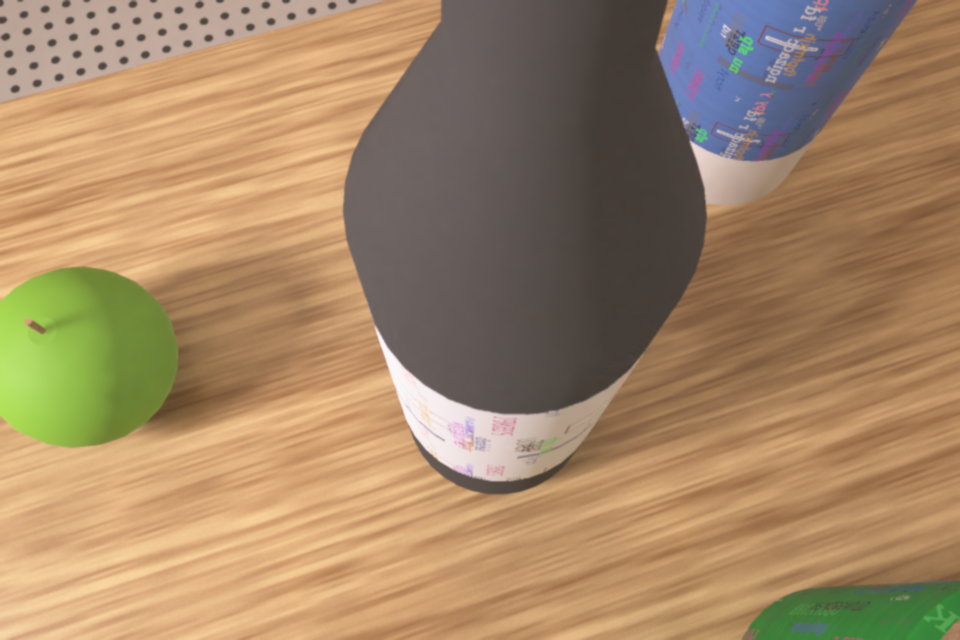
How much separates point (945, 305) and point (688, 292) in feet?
0.371

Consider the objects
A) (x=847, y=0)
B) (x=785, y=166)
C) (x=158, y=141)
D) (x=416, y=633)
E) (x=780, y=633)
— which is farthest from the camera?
(x=158, y=141)

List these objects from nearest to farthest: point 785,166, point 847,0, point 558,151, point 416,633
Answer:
point 558,151, point 847,0, point 416,633, point 785,166

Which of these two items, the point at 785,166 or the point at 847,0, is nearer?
the point at 847,0

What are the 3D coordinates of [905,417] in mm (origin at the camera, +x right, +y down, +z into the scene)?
(179, 41, 351)

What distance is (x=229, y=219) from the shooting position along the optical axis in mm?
376

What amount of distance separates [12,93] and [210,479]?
4.373 feet

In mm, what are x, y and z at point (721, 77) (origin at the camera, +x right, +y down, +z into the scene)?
(88, -88, 305)

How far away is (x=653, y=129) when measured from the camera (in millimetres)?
132

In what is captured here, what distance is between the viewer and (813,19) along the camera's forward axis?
0.262 m

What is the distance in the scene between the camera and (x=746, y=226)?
1.241ft

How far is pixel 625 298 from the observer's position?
0.153 meters

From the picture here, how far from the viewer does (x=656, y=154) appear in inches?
5.34

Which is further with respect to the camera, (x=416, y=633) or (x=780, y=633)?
(x=416, y=633)

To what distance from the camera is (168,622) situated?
1.054 ft

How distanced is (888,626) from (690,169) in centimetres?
14.0

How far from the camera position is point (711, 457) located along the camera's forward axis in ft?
1.129

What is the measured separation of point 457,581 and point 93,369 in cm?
15.6

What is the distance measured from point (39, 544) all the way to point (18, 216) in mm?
147

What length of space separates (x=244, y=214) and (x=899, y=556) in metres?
0.311

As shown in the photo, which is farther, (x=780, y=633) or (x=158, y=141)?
(x=158, y=141)

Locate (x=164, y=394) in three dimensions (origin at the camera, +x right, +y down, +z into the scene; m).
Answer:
(-0.122, 0.029, 0.323)

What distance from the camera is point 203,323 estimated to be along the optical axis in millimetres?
360
